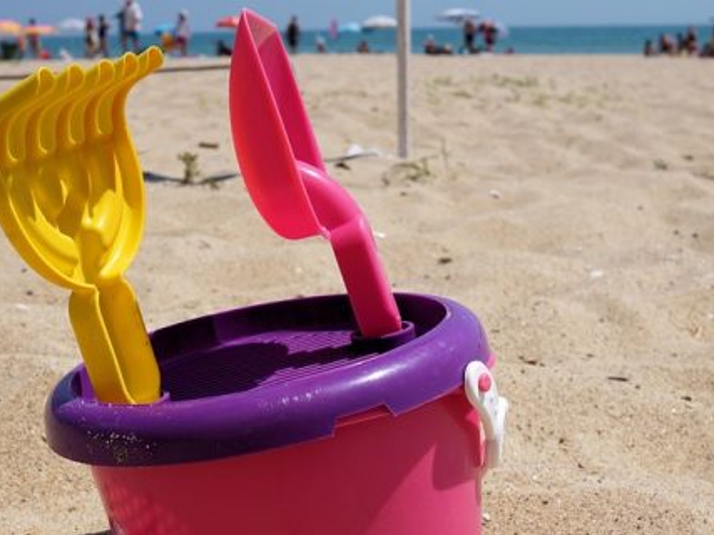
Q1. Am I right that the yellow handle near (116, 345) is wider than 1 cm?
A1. Yep.

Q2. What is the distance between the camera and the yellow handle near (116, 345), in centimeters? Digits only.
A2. 81.8

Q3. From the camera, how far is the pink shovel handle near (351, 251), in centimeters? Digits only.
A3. 82.9

